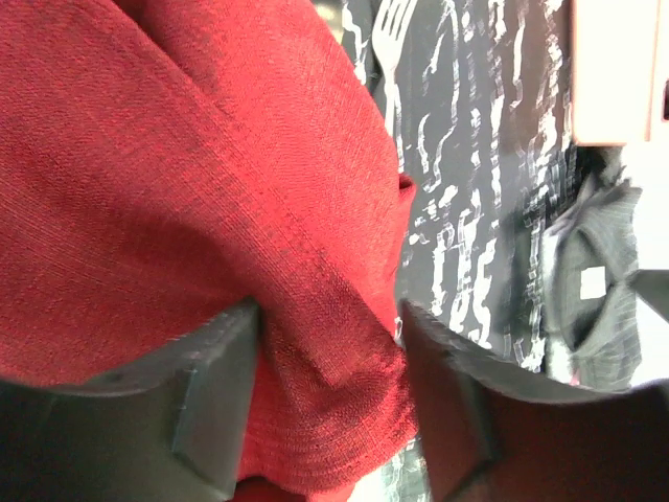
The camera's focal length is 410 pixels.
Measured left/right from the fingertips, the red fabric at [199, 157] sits 4.0cm left.
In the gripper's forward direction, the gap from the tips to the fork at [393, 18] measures 19.2cm.
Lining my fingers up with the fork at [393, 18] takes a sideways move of 3.6cm right.
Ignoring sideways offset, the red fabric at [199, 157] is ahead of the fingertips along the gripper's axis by 2.1cm.
